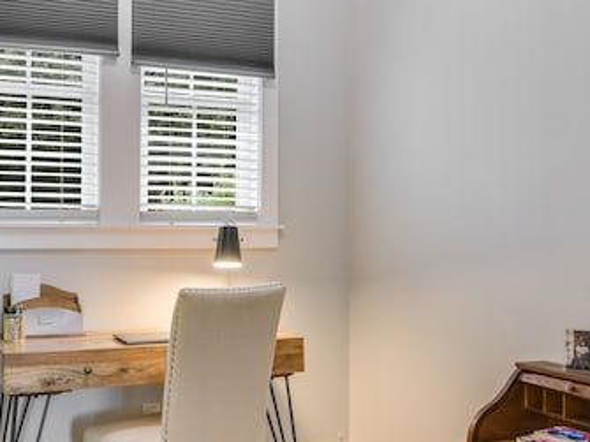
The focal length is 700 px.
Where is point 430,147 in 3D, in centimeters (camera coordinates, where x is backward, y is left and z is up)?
(-308, -56, 31)

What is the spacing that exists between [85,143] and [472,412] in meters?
1.95

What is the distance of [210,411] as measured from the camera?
2370 mm

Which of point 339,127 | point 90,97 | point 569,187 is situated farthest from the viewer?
point 339,127

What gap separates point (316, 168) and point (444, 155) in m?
0.75

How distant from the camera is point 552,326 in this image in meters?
2.52

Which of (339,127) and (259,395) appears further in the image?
(339,127)

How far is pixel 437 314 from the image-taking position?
302 centimetres

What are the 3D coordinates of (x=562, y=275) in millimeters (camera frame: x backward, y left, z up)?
(-2477, -881, -184)

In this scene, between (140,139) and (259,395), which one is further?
(140,139)

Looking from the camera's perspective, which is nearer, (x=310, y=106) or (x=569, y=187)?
(x=569, y=187)

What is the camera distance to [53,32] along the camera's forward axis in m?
2.89

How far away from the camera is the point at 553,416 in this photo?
2388mm

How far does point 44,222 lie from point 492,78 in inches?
74.5

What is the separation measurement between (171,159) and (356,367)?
1380 millimetres

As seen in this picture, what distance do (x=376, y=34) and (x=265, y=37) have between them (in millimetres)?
530

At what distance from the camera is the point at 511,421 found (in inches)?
93.8

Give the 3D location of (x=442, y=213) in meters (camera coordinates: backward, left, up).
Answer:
(-3.00, -0.60, 0.03)

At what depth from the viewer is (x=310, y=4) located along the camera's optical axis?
11.6ft

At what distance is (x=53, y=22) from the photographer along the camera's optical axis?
9.49ft

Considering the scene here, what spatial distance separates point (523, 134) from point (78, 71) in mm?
1830

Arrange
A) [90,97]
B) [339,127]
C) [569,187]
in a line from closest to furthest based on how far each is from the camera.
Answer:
[569,187]
[90,97]
[339,127]

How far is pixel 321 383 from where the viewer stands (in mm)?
3504
